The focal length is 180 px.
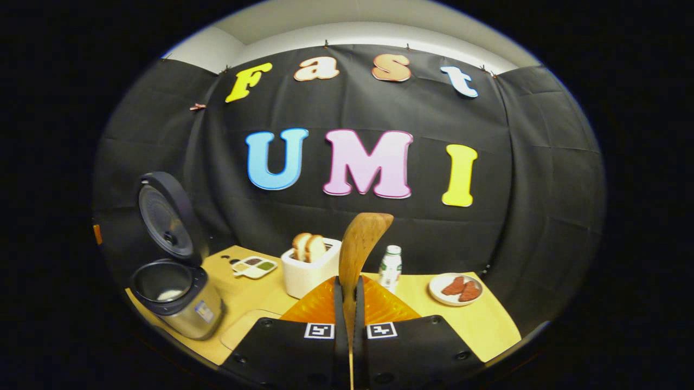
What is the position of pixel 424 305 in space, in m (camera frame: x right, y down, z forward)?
(0.242, 0.383, 0.409)

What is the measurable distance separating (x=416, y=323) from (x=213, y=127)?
3.695 feet

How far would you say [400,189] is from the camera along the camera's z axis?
2.250 feet

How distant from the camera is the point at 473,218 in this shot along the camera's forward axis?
65.4 centimetres

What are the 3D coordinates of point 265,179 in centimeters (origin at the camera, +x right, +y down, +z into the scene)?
(-38.1, -10.0, 73.1)

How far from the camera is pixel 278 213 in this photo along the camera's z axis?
2.450ft

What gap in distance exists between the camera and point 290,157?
71.7 cm

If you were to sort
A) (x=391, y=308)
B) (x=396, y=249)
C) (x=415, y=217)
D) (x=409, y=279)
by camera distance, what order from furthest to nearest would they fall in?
1. (x=415, y=217)
2. (x=409, y=279)
3. (x=396, y=249)
4. (x=391, y=308)

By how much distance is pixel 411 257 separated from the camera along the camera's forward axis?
2.299 ft

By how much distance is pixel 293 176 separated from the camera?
28.46 inches

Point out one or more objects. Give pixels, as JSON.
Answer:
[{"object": "rice cooker", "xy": [173, 292]}]

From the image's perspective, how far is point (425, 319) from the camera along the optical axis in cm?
6.2

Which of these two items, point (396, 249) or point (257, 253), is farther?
point (257, 253)

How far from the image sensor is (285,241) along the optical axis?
0.759m

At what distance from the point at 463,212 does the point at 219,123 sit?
4.590 feet

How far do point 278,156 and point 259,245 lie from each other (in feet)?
1.641

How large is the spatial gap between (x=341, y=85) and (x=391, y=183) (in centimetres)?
59.4
